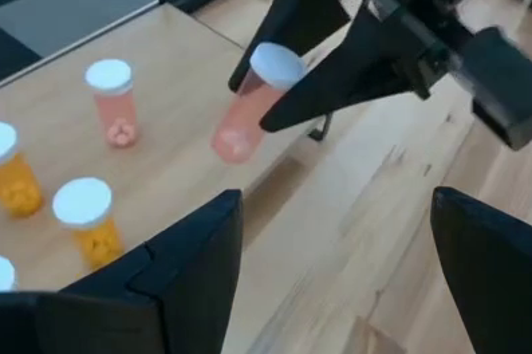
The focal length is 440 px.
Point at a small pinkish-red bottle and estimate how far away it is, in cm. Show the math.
Location: (107, 74)
Edge pixels: (97, 105), (132, 101)
Apparent size = sqrt((132 - 97)^2 + (105 - 101)^2) = 35 px
Physical size ≈ 2.2 cm
Depth = focal length * physical size / apparent size = 440 * 2.2 / 35 = 27.7 cm
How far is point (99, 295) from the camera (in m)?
0.058
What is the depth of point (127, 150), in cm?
30.8
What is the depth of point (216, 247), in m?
0.081
